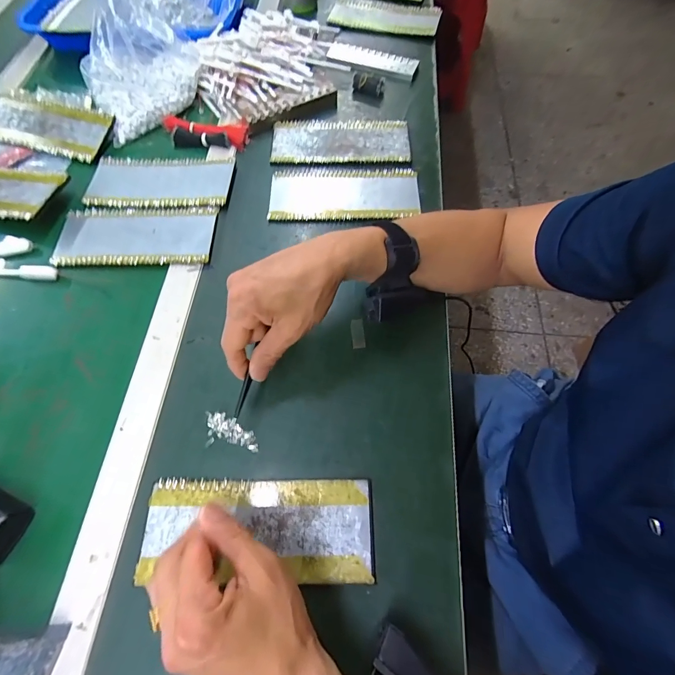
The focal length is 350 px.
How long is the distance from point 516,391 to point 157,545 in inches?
18.68

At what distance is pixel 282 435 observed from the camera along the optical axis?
35.1 centimetres

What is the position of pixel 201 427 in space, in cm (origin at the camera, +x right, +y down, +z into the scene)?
(-13.7, 9.1, 35.3)

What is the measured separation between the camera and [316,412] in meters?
0.361

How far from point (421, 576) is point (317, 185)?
1.537 feet

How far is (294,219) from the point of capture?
0.461 meters

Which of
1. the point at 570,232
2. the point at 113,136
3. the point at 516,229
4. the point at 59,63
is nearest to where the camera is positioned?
the point at 570,232

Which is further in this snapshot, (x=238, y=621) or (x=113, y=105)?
(x=113, y=105)

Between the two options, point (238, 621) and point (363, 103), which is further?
point (363, 103)

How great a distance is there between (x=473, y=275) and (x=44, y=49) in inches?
31.87

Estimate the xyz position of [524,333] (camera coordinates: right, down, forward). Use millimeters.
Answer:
(632, -14, 1186)

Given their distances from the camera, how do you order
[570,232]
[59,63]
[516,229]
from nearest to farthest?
1. [570,232]
2. [516,229]
3. [59,63]

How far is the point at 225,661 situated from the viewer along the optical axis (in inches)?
8.17

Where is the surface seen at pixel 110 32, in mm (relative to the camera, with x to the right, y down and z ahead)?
(-326, -439, 504)

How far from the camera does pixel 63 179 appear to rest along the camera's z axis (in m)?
0.465

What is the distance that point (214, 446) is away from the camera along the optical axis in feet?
1.132

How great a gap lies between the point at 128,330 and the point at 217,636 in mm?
314

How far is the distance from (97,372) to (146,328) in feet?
0.220

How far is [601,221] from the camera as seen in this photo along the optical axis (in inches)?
10.89

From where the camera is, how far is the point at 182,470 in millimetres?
333

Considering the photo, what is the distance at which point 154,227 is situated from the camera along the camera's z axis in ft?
1.490

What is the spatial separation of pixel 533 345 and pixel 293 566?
1.122 m

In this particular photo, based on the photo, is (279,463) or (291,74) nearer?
(279,463)
